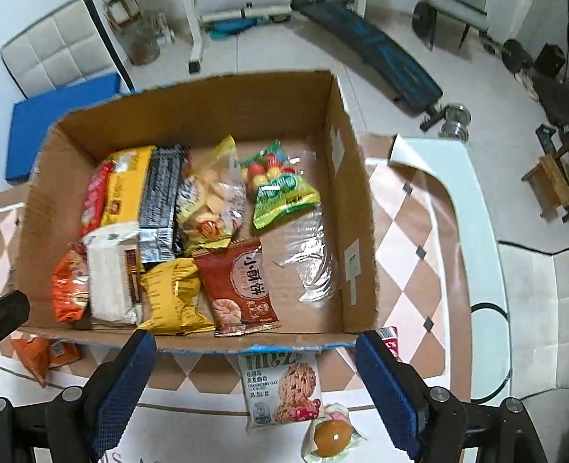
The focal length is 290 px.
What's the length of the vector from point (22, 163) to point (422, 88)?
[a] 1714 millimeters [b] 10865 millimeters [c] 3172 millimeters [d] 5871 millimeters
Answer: a
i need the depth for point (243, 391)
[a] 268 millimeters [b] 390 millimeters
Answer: a
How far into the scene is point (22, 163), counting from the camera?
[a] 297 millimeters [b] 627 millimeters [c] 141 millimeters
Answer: b
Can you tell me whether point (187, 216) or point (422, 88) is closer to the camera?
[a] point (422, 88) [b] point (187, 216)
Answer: b
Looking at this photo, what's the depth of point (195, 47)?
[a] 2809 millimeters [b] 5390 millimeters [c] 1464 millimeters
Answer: c
